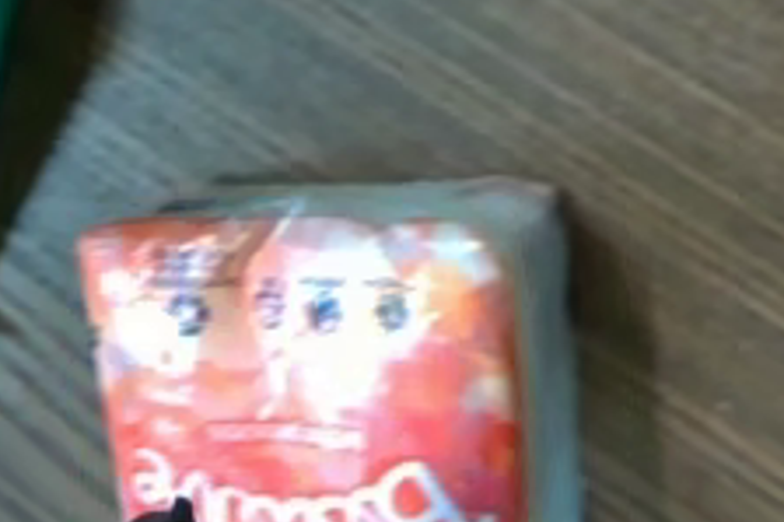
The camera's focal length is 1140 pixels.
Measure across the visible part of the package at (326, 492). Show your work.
Actual size ≈ 5.4 cm
Opposite edges: (123, 507), (577, 474)
Apparent size = √((577 - 123)² + (507 - 474)²) = 455 px
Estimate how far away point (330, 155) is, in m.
0.148
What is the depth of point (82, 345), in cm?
16.6
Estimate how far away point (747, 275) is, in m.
0.133
